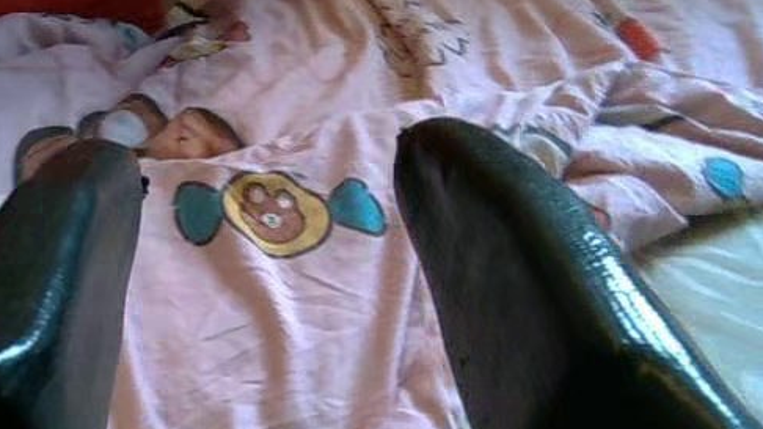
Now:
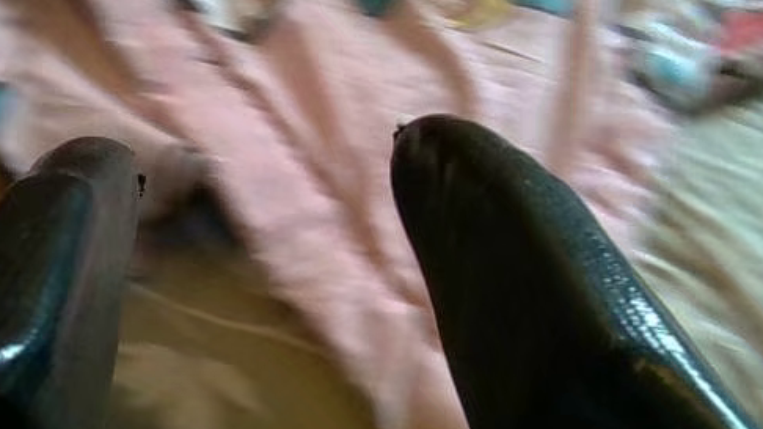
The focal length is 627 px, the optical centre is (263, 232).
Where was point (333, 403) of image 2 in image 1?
out of view
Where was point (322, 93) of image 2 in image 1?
[124, 371]
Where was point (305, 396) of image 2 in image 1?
out of view
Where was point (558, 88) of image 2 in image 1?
[371, 324]
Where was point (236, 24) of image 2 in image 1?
hidden
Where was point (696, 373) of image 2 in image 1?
on the gripper
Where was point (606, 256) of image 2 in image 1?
on the gripper
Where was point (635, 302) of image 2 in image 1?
on the gripper
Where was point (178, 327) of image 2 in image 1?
out of view
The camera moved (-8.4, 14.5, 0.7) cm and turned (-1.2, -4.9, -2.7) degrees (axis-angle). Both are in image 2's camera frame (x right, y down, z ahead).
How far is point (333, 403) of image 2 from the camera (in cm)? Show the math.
In image 1: out of view, so can't triangulate
Estimated depth ≈ 28.8 cm
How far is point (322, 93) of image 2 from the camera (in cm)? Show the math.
In image 1: (124, 371)
Lens distortion: small
With the camera's turn undone = (124, 371) rotated by (1.2, 4.9, 2.7) degrees = (174, 350)
Shift in y = 350 - 93 = 257 px
Pixels from centre = 350 - 232 = 118 px
Depth = (focal length * move down - pixels from centre * move ahead) / shift = (627 * 14.5 - 118 * 0.7) / 257 = (9091.5 - 82.6) / 257 = 9008.9 / 257 = 35.1 cm
